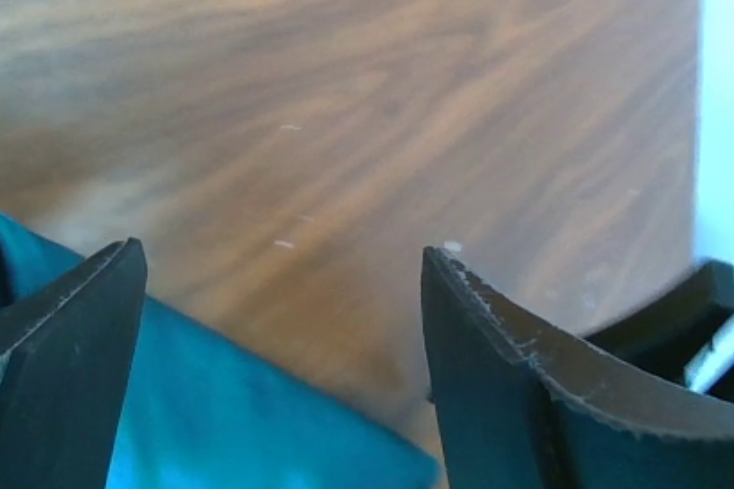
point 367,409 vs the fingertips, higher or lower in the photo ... lower
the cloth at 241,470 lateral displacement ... left 0.013 m
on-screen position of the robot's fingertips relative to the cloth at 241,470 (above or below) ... above
